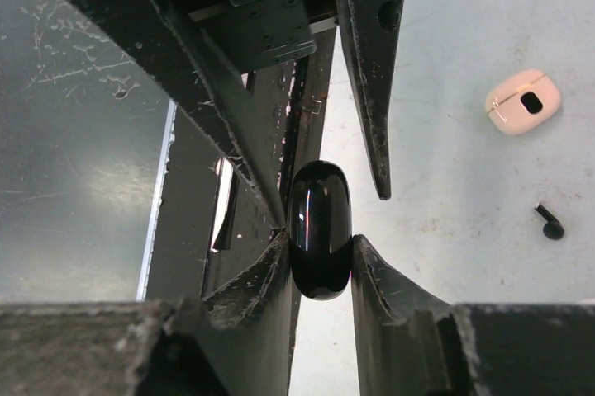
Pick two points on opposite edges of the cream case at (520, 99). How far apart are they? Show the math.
Physical size ≈ 4.3 cm
Edges: (507, 80), (538, 124)
Size in pixels = √((538 - 507)² + (124 - 80)²) = 54 px
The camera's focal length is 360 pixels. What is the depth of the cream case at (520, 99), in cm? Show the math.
Depth = focal length · physical size / size in pixels = 360 · 4.3 / 54 = 28.7 cm
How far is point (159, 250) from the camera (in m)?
0.344
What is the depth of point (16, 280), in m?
0.372
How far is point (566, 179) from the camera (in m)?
0.291
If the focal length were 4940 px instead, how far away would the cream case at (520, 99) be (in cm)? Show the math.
Depth = focal length · physical size / size in pixels = 4940 · 4.3 / 54 = 393.4 cm
